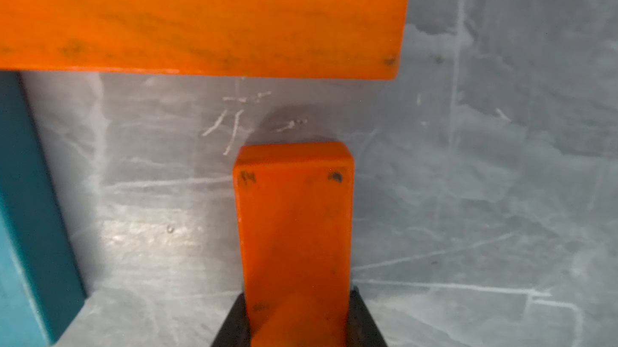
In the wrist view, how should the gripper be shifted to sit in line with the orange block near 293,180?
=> Shift it 0.2 centimetres left and 5.0 centimetres up.
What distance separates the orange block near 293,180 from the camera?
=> About 6.9 centimetres.
